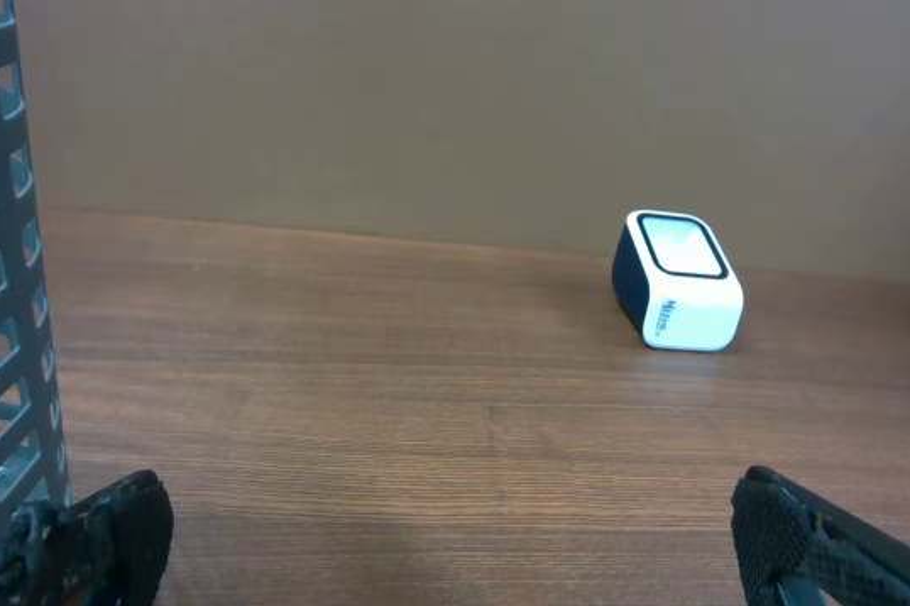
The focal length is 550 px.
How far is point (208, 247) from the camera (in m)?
0.541
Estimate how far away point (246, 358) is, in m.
0.401
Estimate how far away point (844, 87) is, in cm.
56.6
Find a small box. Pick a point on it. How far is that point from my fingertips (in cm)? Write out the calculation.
Where the fingertips would meet: pixel (450, 499), depth ≈ 9.5 cm
Small box: pixel (674, 276), depth ≈ 46.7 cm
Ahead = object depth − fingertip depth = 46.7 − 9.5 = 37.2 cm
Right of the fingertips ≈ 18.7 cm
Down from the fingertips ≈ -5.8 cm
Total distance = √(ahead² + right² + down²) = √(37.2² + 18.7² + (-5.8)²) = 42.0 cm
